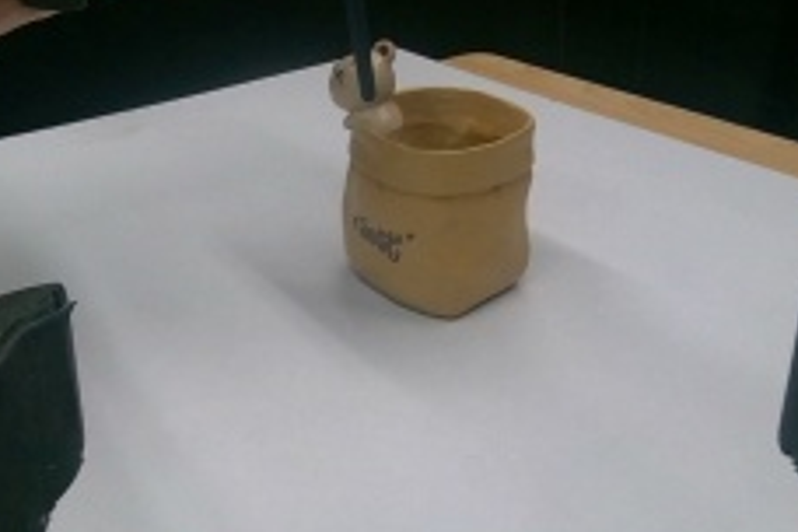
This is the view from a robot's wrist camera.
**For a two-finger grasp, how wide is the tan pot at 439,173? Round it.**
~8 centimeters

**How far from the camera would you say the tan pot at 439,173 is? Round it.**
~29 centimeters

